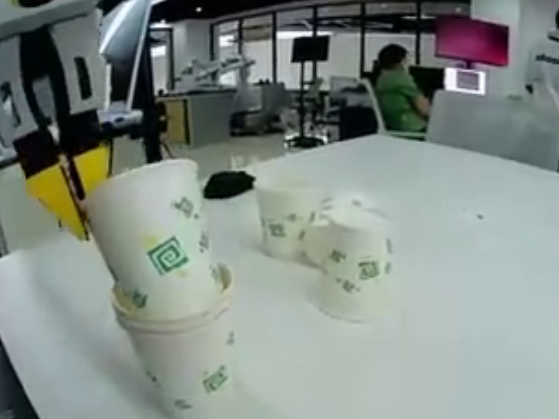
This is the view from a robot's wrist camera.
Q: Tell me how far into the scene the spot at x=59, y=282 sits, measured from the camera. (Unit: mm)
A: 451 millimetres, roughly.
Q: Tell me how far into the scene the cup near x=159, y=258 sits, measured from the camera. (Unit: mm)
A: 202 millimetres, roughly.
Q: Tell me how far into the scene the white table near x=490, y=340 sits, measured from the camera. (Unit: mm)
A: 306 millimetres, roughly.
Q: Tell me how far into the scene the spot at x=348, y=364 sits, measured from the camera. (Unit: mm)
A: 298 millimetres, roughly.
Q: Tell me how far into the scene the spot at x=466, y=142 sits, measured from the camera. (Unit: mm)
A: 1169 millimetres, roughly.
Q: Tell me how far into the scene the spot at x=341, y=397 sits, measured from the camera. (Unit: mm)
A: 264 millimetres, roughly.
